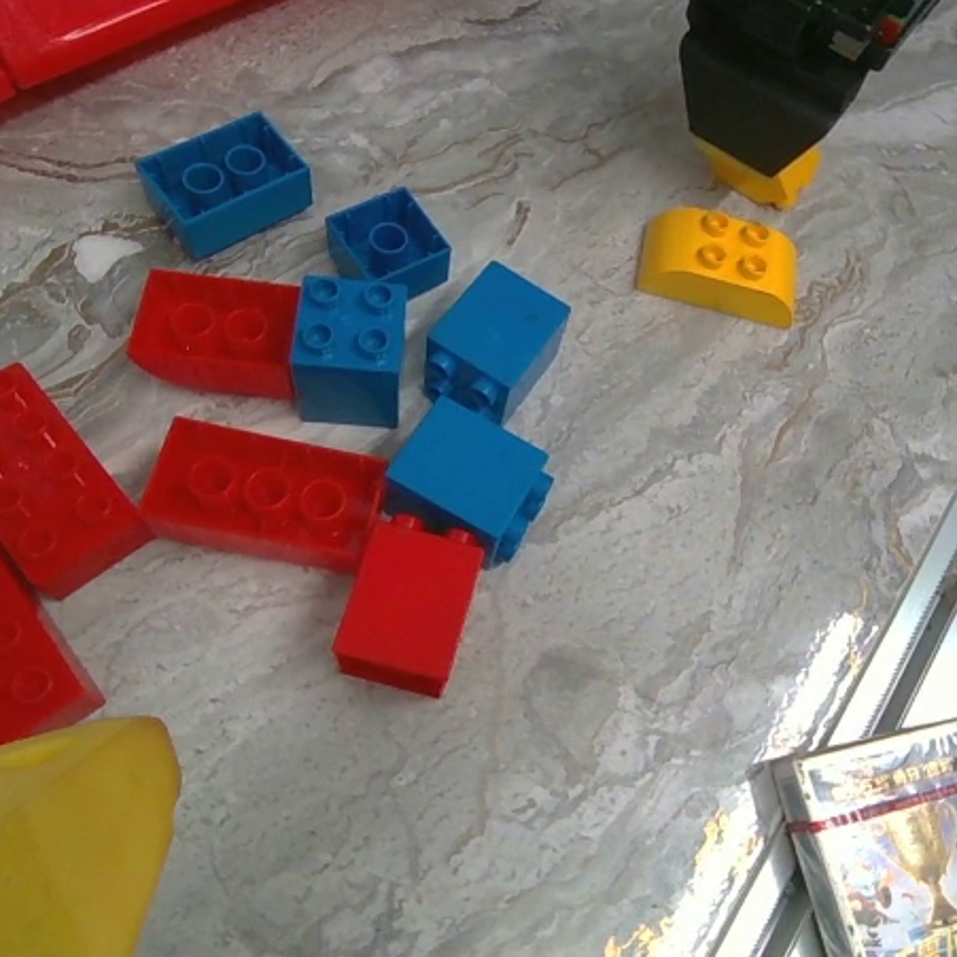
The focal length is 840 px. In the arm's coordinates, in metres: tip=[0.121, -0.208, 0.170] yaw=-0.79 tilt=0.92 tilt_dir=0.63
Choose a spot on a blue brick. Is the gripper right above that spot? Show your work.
Blue brick: at (234, 181)
Going straight down, the gripper lands at: (479, 822)
Offset right in the picture ≈ -0.096 m
Offset up in the picture ≈ 0.201 m
Picture right, in the arm's axes = (cos(yaw), sin(yaw)) = (cos(-0.79), sin(-0.79)) = (0.704, -0.710)
Picture up, in the arm's axes = (-sin(yaw), cos(yaw)) = (0.710, 0.704)
Move = offset right * picture right + offset up * picture up = -0.096 * (0.704, -0.710) + 0.201 * (0.710, 0.704) = (0.075, 0.210) m
New position = tip + move = (0.121, -0.208) + (0.075, 0.210) = (0.196, 0.002) m
Length of the move = sqrt(0.075^2 + 0.210^2) = 0.223 m
Lined up (within 0.02 m)? 0.223 >= 0.02, so no
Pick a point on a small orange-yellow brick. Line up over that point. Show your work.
Small orange-yellow brick: at (720, 262)
Going straight down, the gripper lands at: (479, 822)
Offset right in the picture ≈ 0.078 m
Offset up in the picture ≈ 0.191 m
Picture right, in the arm's axes = (cos(yaw), sin(yaw)) = (cos(-0.79), sin(-0.79)) = (0.704, -0.710)
Picture up, in the arm's axes = (-sin(yaw), cos(yaw)) = (0.710, 0.704)
Move = offset right * picture right + offset up * picture up = 0.078 * (0.704, -0.710) + 0.191 * (0.710, 0.704) = (0.191, 0.079) m
New position = tip + move = (0.121, -0.208) + (0.191, 0.079) = (0.312, -0.129) m
Length of the move = sqrt(0.191^2 + 0.079^2) = 0.207 m
Already lined up (within 0.02 m)? 0.207 >= 0.02, so no
